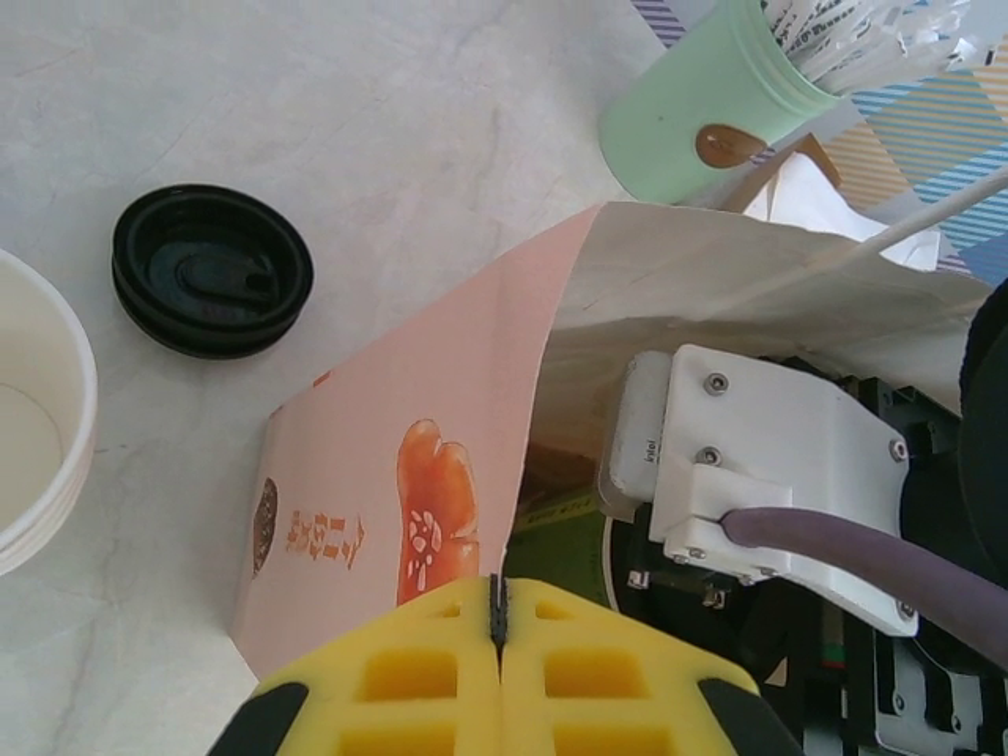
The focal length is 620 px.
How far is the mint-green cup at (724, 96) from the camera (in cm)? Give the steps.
Real size ≈ 15.1 cm
Edge pixels: (621, 181), (781, 50)
Size in the image = √((781 − 621)² + (181 − 50)²) = 207 px
Depth = focal length × real size ÷ size in the image = 620 × 15.1 ÷ 207 = 45.2 cm
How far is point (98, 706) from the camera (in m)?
0.26
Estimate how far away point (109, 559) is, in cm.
27.6
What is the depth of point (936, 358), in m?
0.17
